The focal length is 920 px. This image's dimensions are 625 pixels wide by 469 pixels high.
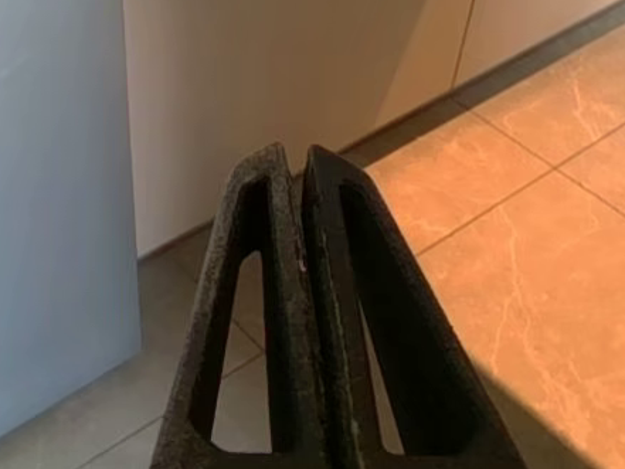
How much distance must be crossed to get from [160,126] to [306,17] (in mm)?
221

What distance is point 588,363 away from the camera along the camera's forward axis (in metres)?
1.222

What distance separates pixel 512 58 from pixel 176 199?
0.770m

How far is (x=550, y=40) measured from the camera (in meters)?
1.561

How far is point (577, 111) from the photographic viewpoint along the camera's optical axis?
61.41 inches

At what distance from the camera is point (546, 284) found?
4.279 ft

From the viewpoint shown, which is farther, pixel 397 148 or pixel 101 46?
pixel 397 148

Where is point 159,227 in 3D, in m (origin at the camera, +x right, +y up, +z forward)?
(-0.196, 0.010, 1.142)

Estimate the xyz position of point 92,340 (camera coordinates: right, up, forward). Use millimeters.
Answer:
(-258, -122, 1050)

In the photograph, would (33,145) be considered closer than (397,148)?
Yes

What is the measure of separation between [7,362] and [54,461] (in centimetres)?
15.9

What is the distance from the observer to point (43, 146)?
0.813 metres

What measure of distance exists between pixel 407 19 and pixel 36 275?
24.26 inches

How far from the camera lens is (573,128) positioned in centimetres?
152.5

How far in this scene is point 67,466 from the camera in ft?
3.449

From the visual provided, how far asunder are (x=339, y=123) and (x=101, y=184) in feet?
1.513

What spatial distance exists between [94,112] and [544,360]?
686 millimetres

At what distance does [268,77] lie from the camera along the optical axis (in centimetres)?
110.1

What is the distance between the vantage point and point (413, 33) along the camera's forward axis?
1.269m

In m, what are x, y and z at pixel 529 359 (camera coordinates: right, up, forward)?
(0.272, -0.158, 1.216)
